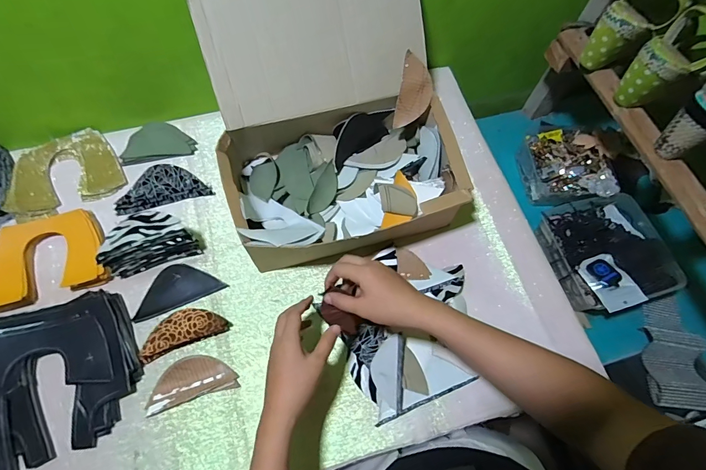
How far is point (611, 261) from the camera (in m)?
0.651
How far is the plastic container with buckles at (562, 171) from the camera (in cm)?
75.7
